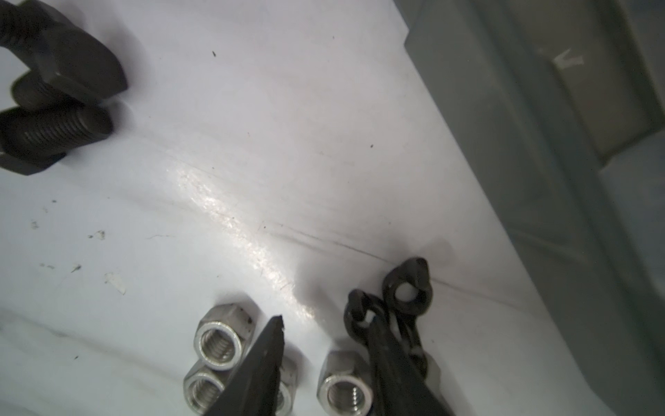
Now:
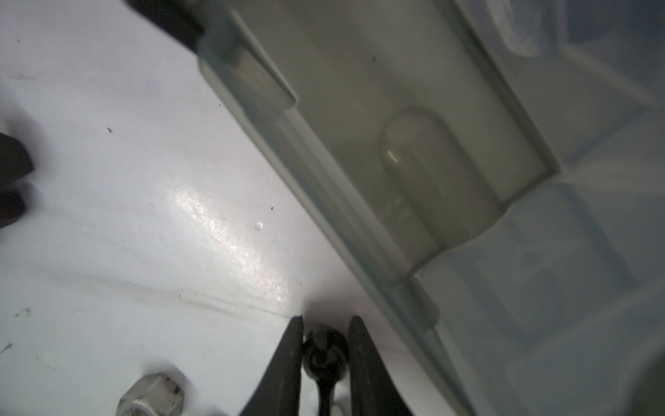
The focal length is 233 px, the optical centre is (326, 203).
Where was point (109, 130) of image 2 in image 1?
[213, 54]
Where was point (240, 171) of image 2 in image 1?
[344, 105]
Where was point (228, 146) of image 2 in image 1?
[335, 78]
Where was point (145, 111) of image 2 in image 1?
[254, 35]
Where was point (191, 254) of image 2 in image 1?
[281, 186]
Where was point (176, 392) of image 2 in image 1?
[249, 322]
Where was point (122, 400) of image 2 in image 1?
[201, 322]
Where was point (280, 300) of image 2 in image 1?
[366, 237]
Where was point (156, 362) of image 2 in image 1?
[230, 292]
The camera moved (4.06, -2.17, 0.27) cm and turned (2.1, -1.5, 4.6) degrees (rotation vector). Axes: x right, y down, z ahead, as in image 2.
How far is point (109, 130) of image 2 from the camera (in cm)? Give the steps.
Match in image 1: (213, 54)
Lens distortion: small, but non-square pixels can throw off triangulation
Estimated depth ≈ 9.4 cm
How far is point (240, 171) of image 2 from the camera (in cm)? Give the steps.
Match in image 1: (344, 105)
Lens distortion: small, but non-square pixels can throw off triangulation
Estimated depth ≈ 9.2 cm
